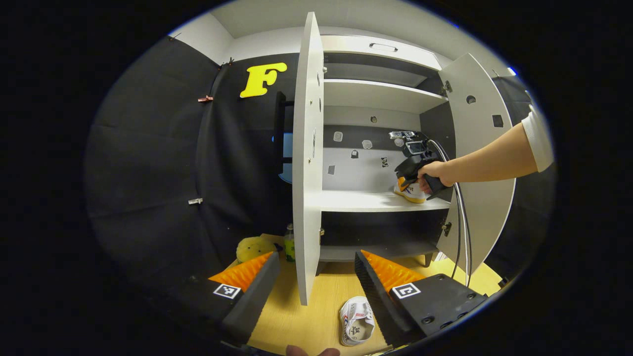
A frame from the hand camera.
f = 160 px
From the lens, point (223, 83) is about 0.75 m away.
Point (411, 187) is at a depth of 0.45 m.
Going straight from point (223, 83) to point (186, 151) covers 0.58 m.
Of point (229, 75) and point (290, 231), the shallower in depth is point (290, 231).
